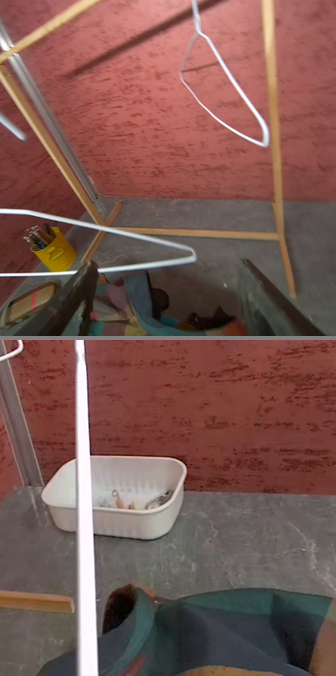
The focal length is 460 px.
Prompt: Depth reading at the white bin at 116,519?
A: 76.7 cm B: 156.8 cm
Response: A

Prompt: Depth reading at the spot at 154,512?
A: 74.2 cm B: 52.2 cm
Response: A

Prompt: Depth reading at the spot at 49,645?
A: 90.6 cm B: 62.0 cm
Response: B

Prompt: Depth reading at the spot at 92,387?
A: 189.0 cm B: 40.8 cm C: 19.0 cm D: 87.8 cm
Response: D

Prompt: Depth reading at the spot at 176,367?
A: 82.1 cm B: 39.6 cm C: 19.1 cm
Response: A

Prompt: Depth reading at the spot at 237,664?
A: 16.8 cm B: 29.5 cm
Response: B

